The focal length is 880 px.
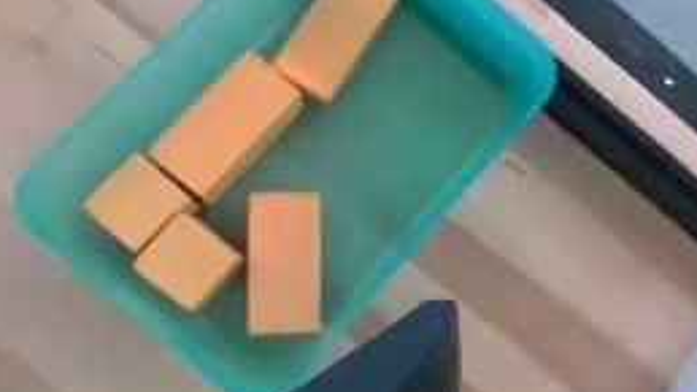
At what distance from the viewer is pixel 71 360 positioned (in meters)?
0.411

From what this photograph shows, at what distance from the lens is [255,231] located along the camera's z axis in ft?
1.320

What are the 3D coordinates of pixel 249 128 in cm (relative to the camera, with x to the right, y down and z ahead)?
(-3.9, -2.9, 39.5)

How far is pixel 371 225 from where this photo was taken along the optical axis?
16.45 inches

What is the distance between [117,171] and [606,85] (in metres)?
0.221

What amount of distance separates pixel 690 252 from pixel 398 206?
14.6 centimetres

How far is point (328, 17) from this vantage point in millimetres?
417

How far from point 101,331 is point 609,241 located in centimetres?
23.1

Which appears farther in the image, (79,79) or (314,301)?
(79,79)

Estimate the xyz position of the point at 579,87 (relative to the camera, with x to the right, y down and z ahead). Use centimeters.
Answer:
(11.0, -5.2, 40.9)

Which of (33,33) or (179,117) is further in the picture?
(33,33)

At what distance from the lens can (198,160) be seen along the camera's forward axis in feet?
1.287

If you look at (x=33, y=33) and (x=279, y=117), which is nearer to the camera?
(x=279, y=117)

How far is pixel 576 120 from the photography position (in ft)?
1.353

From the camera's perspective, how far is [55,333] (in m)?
0.413

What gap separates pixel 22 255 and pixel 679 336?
29.8cm

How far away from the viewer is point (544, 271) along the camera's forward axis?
0.414 m

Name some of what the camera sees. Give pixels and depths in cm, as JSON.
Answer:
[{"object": "teal bin", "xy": [282, 182], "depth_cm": 42.1}]
